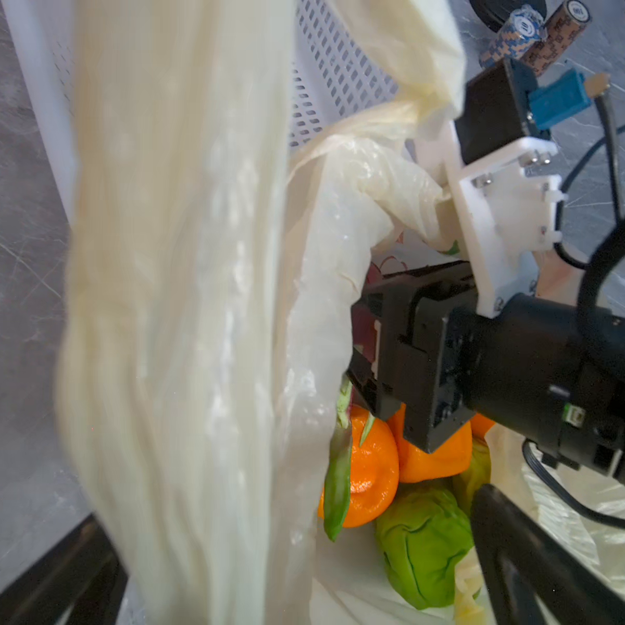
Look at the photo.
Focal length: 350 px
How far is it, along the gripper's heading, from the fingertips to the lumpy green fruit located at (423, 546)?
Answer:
0.075 meters.
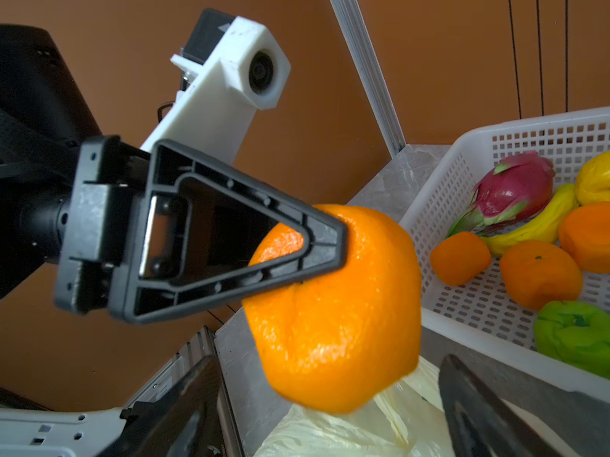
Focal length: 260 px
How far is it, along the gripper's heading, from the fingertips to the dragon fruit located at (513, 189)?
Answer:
0.265 meters.
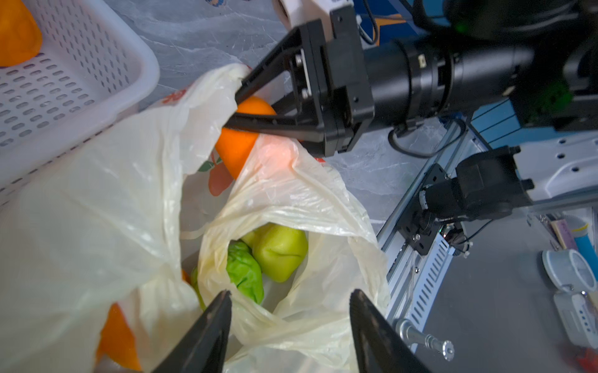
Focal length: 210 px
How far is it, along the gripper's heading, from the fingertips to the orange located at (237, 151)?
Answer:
0.081 meters.
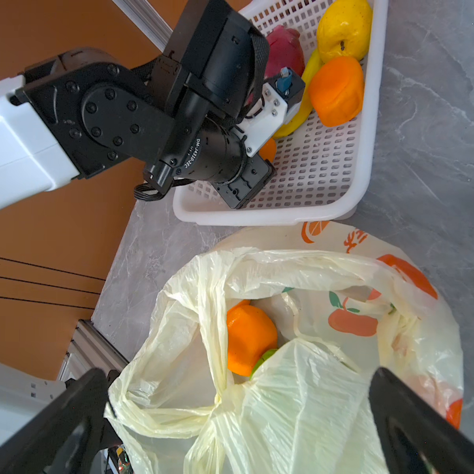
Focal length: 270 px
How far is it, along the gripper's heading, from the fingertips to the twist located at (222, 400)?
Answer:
0.062 meters.
